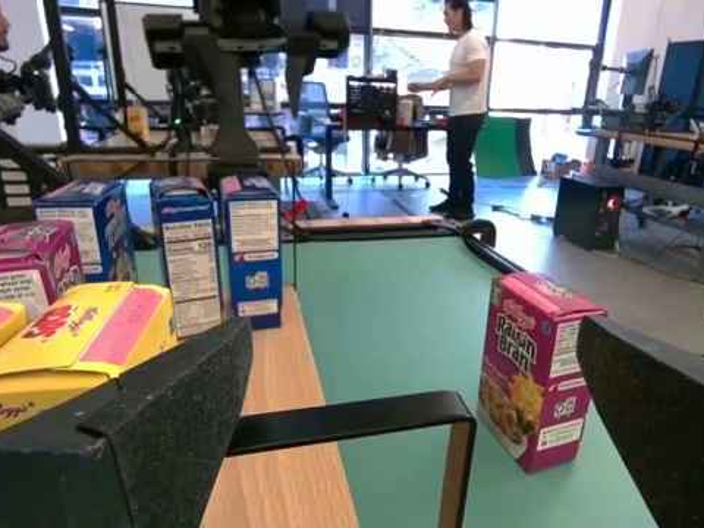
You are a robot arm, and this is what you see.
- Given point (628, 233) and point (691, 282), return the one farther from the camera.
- Point (628, 233)
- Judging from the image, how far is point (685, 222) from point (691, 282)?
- 0.65 m
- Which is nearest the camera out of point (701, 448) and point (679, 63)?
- Point (701, 448)
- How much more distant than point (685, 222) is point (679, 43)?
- 0.72 m
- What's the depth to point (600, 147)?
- 4.48 m
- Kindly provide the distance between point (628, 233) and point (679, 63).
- 1.90 m
